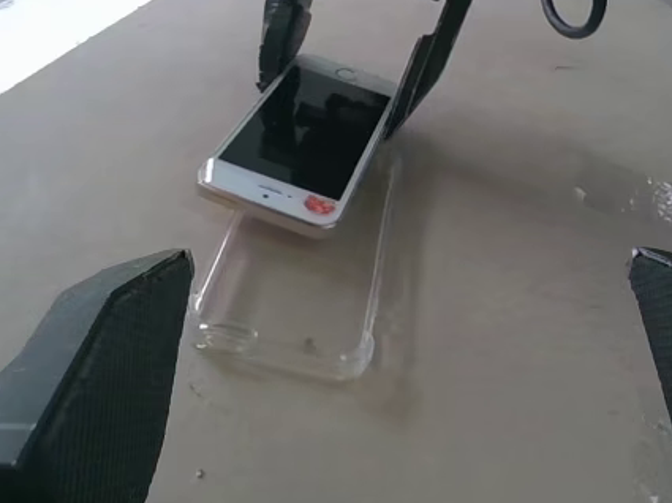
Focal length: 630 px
[request] depth of the surface at (188,111)
Give it in mm.
[reply] 286 millimetres.
[request] depth of the surface at (334,342)
Give it in mm.
[reply] 206 millimetres.
[request] depth of the surface at (361,386)
Give it in mm.
[reply] 195 millimetres.
